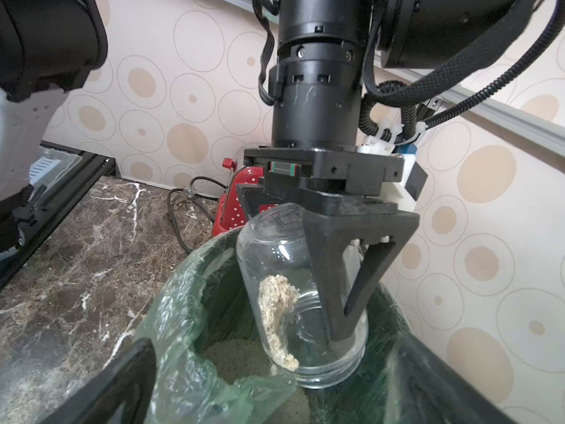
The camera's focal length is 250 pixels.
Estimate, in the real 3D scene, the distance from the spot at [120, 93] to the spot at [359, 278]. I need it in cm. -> Approximately 64.9 cm
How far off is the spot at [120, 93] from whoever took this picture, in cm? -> Approximately 55.2 cm
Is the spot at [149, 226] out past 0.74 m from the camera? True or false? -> False
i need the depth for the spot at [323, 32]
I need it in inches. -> Approximately 5.2 in
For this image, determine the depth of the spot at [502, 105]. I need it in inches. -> Approximately 17.4 in
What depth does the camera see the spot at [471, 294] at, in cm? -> Approximately 47.2 cm
